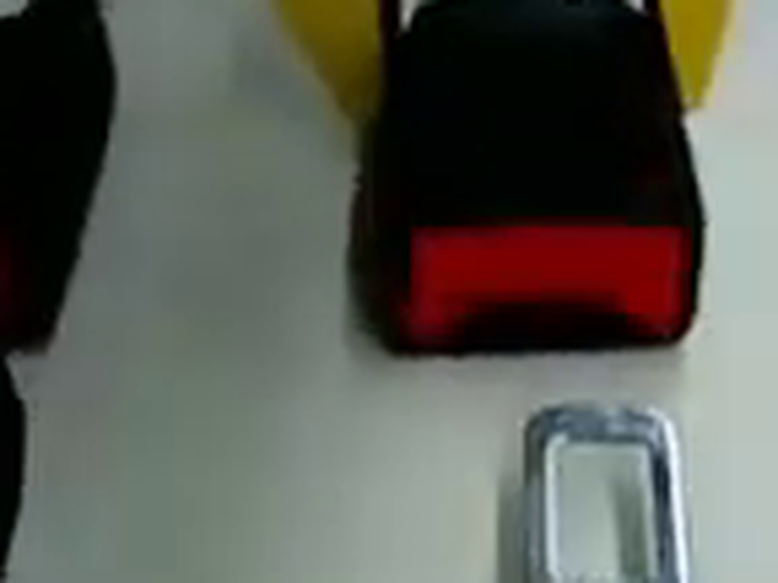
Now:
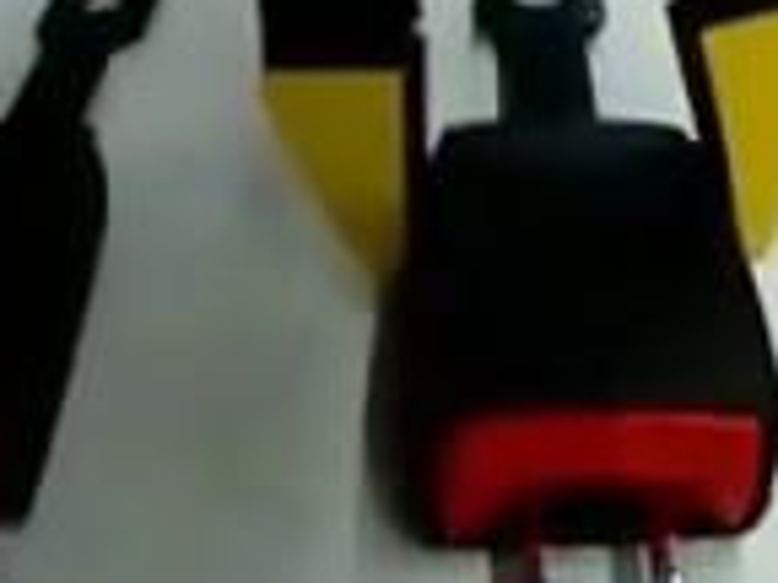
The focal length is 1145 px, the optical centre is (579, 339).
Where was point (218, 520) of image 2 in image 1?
[221, 340]
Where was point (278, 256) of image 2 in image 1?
[271, 124]
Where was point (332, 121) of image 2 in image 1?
out of view
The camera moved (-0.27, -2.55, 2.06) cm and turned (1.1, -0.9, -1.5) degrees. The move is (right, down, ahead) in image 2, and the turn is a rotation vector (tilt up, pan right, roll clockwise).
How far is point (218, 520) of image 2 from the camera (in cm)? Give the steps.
In image 1: (221, 340)
Lens distortion: too large to triangulate
Depth ≈ 16.6 cm
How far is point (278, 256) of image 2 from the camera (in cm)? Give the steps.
In image 1: (271, 124)
Lens distortion: too large to triangulate
Depth ≈ 20.3 cm
